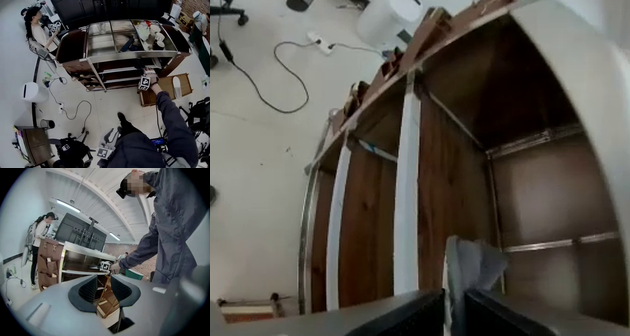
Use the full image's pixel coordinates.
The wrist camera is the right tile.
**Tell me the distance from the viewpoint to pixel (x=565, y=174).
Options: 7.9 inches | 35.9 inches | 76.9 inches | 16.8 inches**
16.8 inches

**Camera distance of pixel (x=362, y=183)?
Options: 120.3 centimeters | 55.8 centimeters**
55.8 centimeters

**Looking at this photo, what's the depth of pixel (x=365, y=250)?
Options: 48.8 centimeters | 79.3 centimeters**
48.8 centimeters

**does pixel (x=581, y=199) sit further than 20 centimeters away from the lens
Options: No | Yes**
Yes

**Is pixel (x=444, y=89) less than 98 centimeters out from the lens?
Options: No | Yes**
Yes

